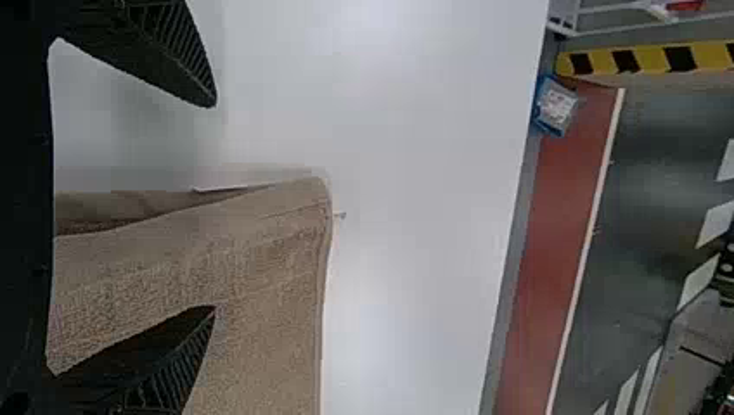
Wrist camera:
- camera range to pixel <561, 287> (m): 2.60
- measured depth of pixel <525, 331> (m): 2.40
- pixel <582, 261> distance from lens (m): 2.71
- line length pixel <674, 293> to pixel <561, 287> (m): 3.61
